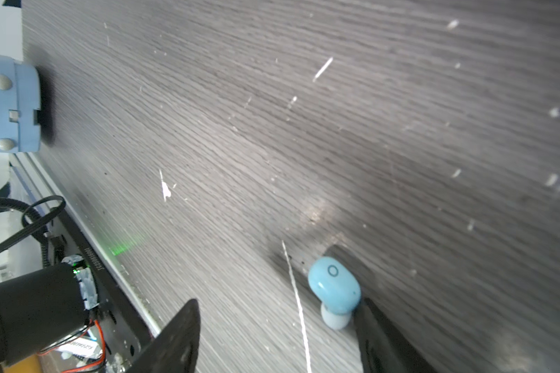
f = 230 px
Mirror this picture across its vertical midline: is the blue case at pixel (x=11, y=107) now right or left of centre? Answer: right
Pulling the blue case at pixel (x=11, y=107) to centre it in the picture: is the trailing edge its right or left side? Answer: left
